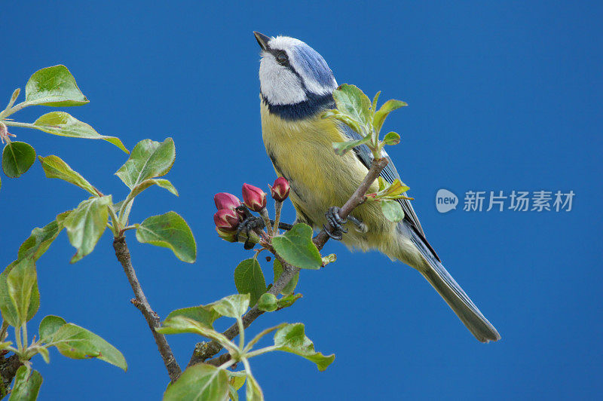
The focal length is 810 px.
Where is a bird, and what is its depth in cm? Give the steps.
Position in the image: (339, 174)
Edge pixels: (255, 32), (482, 341)
Size in the image = √((482 - 255)² + (341 - 32)²) = 383 px
True size ≈ 11.5 cm
Depth = focal length × true size / size in the image = 810 × 11.5 / 383 = 24.3 cm
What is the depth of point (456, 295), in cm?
26.7
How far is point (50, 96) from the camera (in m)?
0.171
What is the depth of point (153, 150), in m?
0.176
